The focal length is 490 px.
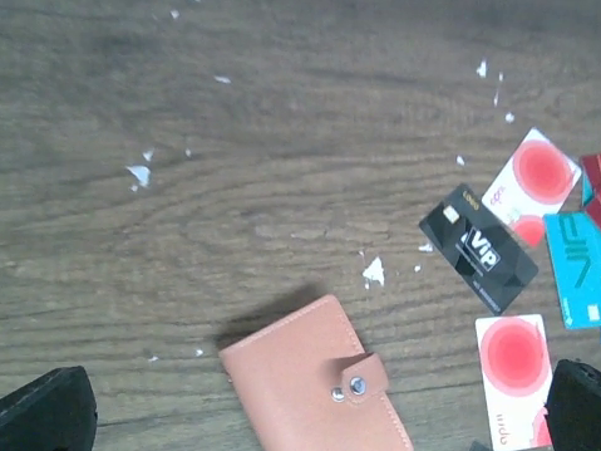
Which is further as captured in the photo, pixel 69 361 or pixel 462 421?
pixel 462 421

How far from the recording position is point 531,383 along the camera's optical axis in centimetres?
33.2

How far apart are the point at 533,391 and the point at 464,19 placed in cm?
29.5

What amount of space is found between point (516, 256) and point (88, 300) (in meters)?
0.29

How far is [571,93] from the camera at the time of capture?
40.6cm

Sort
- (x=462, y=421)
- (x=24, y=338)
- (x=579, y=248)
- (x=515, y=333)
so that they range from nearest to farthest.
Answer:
(x=24, y=338) → (x=462, y=421) → (x=515, y=333) → (x=579, y=248)

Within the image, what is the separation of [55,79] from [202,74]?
0.304ft

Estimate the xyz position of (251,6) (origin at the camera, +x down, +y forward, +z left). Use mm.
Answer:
(-161, 360, 36)

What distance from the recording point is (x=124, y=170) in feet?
1.02

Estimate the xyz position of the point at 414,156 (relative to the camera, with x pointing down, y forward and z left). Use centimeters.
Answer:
(-5.1, 35.8, -8.4)

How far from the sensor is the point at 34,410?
0.258 ft

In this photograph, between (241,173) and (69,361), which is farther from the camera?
(241,173)

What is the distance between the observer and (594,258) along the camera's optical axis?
36.6cm

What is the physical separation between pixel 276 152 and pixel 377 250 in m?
0.10

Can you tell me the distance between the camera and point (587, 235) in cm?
37.0

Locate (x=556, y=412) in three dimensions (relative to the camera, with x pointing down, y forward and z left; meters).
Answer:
(0.035, 0.091, -0.049)

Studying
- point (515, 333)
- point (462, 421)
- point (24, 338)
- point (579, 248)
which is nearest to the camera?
point (24, 338)

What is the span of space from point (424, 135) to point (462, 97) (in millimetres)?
50

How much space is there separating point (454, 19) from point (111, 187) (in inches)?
11.81

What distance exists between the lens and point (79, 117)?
313 mm

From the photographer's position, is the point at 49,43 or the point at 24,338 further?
the point at 49,43

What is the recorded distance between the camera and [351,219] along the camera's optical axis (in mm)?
335

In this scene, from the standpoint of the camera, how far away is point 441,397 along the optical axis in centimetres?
31.7
